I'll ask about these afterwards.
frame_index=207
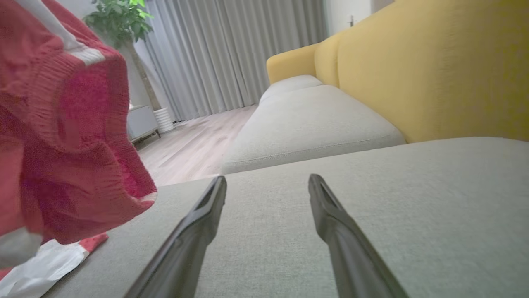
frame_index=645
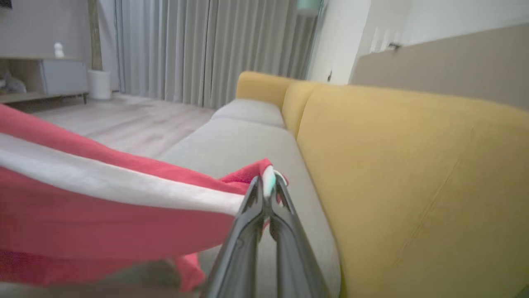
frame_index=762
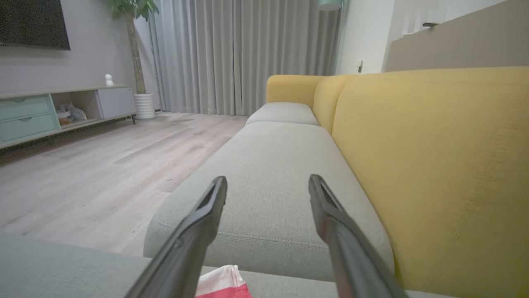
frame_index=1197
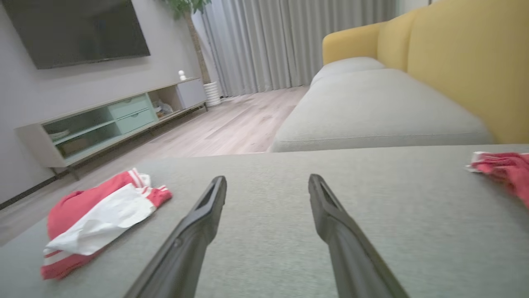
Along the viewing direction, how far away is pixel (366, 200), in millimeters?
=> 239
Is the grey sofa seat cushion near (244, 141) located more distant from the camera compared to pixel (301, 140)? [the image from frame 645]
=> Nope
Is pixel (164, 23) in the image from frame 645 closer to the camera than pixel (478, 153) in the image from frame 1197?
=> Nope
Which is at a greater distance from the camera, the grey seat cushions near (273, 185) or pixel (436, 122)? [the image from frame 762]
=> grey seat cushions near (273, 185)
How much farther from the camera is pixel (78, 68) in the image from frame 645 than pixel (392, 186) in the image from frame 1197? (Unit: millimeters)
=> 1840
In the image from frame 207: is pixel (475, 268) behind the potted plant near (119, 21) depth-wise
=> Nope
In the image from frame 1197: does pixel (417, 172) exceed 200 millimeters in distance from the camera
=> Yep
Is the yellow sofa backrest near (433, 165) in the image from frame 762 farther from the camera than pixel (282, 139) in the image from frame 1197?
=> Nope
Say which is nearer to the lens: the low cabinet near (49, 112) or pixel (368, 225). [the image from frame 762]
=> pixel (368, 225)
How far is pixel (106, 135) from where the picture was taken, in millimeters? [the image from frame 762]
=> 2164
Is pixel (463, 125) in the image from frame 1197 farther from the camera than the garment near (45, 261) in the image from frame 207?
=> Yep
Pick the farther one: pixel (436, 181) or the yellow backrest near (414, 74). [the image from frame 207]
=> yellow backrest near (414, 74)
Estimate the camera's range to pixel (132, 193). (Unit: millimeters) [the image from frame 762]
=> 1150
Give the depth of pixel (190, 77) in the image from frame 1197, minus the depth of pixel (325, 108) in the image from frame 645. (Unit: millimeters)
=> 2320
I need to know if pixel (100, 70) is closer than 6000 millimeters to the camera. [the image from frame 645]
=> Yep
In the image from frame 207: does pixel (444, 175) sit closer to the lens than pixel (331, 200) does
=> Nope
